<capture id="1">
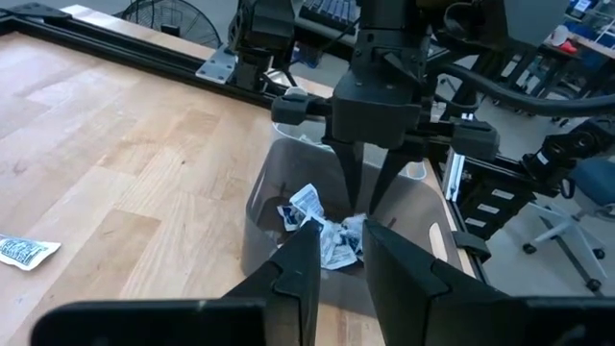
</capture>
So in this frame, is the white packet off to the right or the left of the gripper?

Left

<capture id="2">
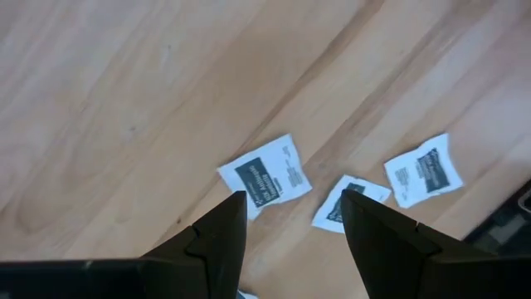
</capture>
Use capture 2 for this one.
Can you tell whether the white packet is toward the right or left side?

Right

